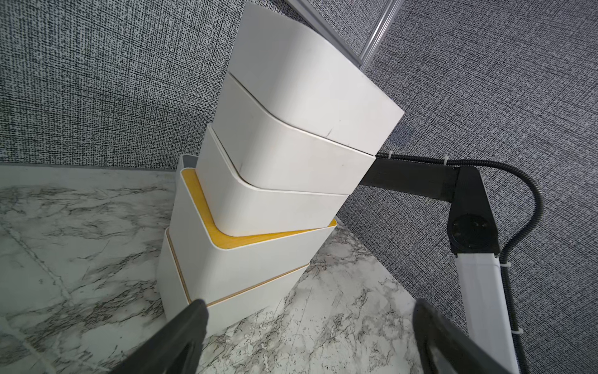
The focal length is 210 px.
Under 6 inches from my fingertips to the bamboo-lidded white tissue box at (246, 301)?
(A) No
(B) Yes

(A) No

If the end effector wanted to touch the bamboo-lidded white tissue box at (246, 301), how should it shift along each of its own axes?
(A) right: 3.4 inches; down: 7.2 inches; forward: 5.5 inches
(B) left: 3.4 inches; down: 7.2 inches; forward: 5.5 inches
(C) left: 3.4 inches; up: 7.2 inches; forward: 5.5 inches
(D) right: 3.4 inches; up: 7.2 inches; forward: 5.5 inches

(B) left: 3.4 inches; down: 7.2 inches; forward: 5.5 inches

